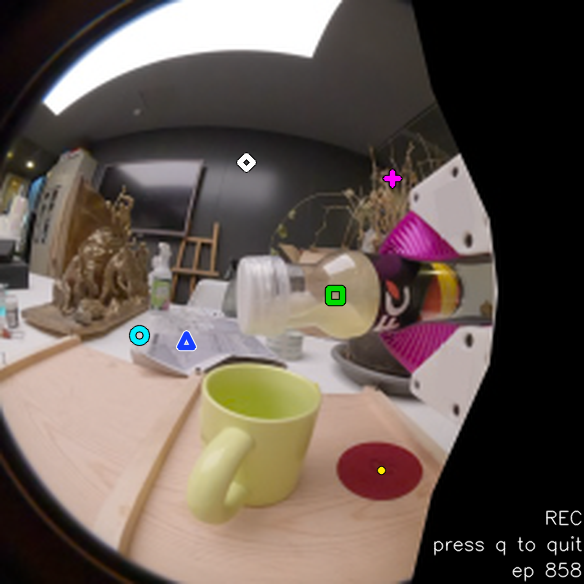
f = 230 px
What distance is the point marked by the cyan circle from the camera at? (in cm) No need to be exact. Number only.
44
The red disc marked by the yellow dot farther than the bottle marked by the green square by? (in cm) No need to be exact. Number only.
5
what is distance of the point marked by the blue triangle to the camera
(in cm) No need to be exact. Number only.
45
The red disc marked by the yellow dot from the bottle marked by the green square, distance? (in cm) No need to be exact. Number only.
19
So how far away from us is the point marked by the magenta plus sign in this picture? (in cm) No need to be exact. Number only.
247
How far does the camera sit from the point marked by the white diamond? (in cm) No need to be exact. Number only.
227
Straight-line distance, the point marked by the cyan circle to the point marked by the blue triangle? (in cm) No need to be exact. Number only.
13
